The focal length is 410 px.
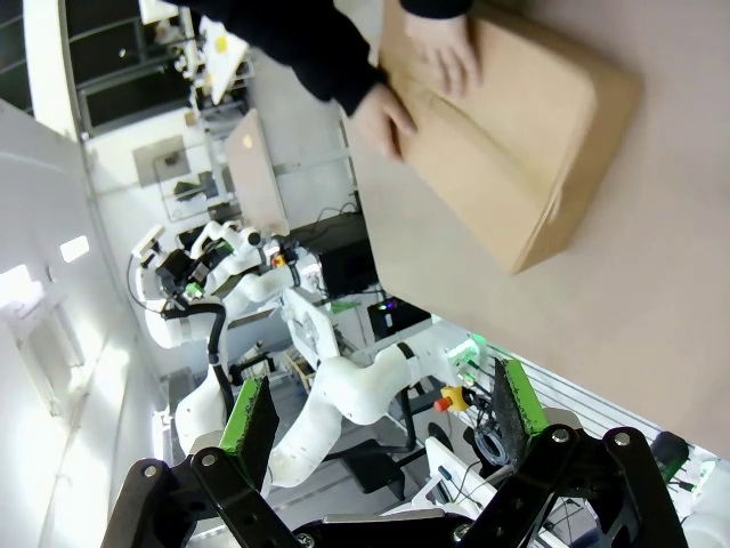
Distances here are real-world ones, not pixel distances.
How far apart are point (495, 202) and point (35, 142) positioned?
445.0 cm

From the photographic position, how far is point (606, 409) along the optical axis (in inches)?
27.37

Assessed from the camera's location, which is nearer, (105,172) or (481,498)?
(481,498)

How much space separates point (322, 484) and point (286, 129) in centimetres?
337.7

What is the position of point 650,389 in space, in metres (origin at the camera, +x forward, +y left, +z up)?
(0.437, -0.369, -0.137)

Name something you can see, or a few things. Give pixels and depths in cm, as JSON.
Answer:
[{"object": "box", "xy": [520, 137], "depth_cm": 40.1}]

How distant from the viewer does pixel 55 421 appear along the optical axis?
2085mm

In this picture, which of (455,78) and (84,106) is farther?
(84,106)

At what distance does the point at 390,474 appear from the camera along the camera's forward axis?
269.1 cm

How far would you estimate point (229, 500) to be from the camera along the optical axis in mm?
83

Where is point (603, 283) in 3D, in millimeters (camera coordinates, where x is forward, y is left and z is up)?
(470, -303, 0)

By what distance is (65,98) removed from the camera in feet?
13.206

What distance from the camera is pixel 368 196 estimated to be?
100.0cm

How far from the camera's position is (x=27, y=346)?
6.758 ft

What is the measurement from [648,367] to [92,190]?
19.865ft

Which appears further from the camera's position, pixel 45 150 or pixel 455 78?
pixel 45 150

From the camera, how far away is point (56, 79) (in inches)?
153.32

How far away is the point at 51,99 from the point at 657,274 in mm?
6176
